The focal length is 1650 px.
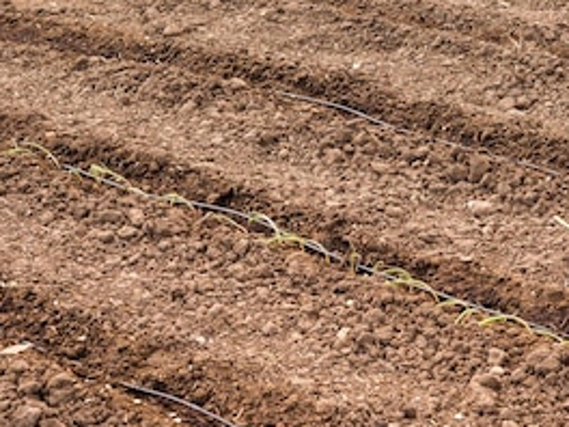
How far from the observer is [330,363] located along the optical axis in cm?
495

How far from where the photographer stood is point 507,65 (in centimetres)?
656

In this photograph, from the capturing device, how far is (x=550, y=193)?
18.8 ft

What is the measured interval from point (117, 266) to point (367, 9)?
7.04 ft

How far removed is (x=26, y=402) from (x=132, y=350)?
0.38 m

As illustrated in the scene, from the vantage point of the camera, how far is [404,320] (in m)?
5.13

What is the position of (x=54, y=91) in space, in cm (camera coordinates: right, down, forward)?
(-91, -48, 666)

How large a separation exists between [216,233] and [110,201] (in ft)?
1.53

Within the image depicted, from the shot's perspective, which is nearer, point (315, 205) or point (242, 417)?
point (242, 417)

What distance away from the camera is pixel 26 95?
6637 millimetres

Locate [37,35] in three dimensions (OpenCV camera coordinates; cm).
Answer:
(-106, -76, 719)

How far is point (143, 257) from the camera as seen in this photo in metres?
5.56

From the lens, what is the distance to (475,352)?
4.96m

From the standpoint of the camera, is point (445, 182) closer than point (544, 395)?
No

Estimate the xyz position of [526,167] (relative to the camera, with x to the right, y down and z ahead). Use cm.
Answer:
(87, -17, 589)

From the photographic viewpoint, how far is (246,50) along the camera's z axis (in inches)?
268

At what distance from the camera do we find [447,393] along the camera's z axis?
15.7ft

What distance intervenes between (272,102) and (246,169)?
0.50 metres

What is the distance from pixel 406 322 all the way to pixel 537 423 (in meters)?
0.64

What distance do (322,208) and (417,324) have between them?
0.77 m
